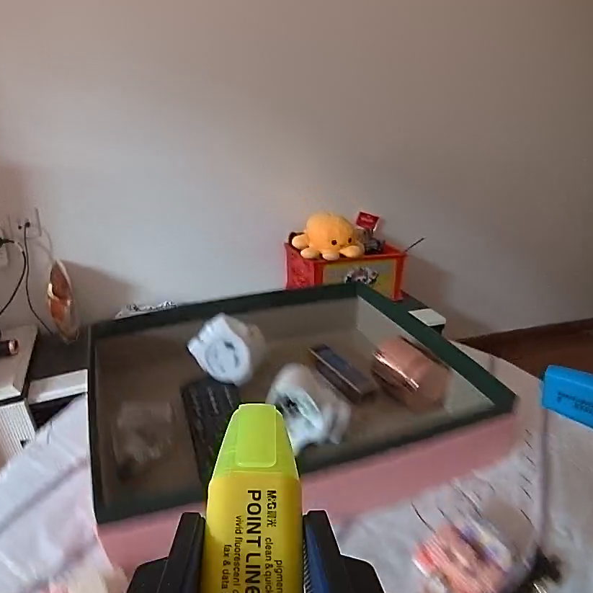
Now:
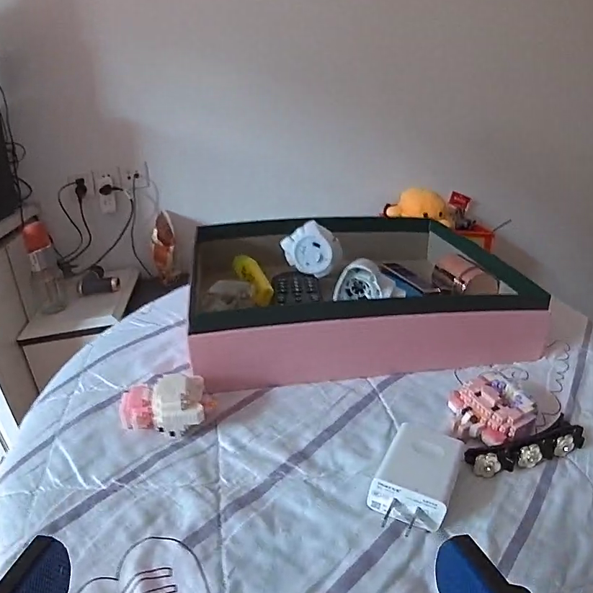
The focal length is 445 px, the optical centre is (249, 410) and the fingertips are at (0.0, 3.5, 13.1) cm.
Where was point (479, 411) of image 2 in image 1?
[452, 575]
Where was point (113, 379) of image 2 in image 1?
[19, 562]
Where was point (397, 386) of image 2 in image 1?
[353, 543]
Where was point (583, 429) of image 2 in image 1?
[559, 558]
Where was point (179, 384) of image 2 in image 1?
[97, 592]
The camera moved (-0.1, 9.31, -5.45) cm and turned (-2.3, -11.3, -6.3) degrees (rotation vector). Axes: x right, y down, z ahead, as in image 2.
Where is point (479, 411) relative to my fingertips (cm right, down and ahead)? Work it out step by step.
Same point in image 1: (452, 575)
Lens distortion: too large to triangulate
Depth ≈ 24.1 cm
Right of the camera ≈ 13.8 cm
Down from the camera ≈ 0.0 cm
Offset = (right, down, depth) − fingertips = (13.8, 0.0, 24.1) − (0.0, 3.5, 13.1) = (13.8, -3.5, 11.0) cm
Between the fingers? no
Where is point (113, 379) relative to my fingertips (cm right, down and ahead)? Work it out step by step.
Same point in image 1: (19, 562)
Lens distortion: too large to triangulate
Depth ≈ 32.1 cm
Right of the camera ≈ -10.1 cm
Down from the camera ≈ -2.4 cm
Offset = (right, down, depth) − fingertips = (-10.1, -2.4, 32.1) − (0.0, 3.5, 13.1) = (-10.1, -5.9, 19.0) cm
Between the fingers? no
